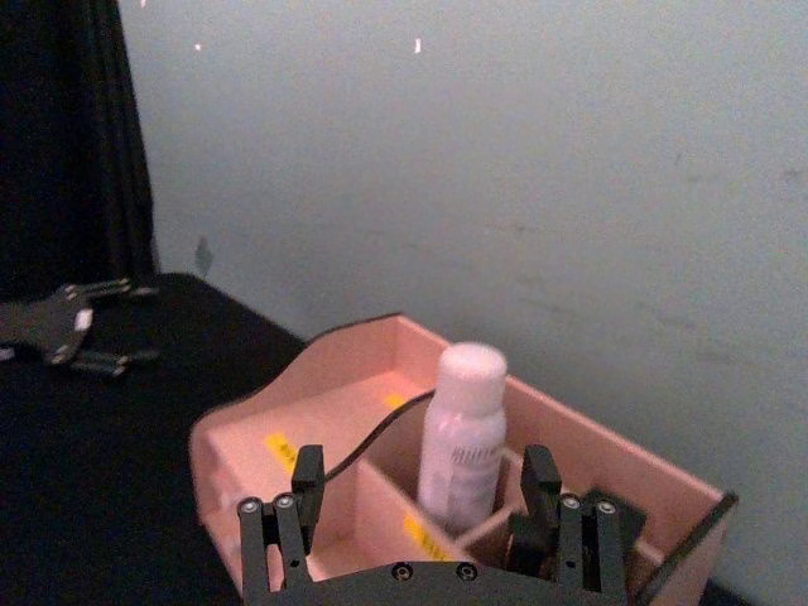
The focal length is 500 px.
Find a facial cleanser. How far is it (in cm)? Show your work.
Pixel: (466, 436)
Endpoints: (423, 433), (504, 444)
Span in pixels = sqrt((504 - 423)^2 + (444 - 433)^2) = 82 px
Real span ≈ 4.3 cm
Distance = focal length * real span / span in pixels = 500 * 4.3 / 82 = 26.2 cm
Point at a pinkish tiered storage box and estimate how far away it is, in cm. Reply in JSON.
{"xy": [304, 431], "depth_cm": 36.6}
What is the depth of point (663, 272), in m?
0.343
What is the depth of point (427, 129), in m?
0.461
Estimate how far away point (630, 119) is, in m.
0.336
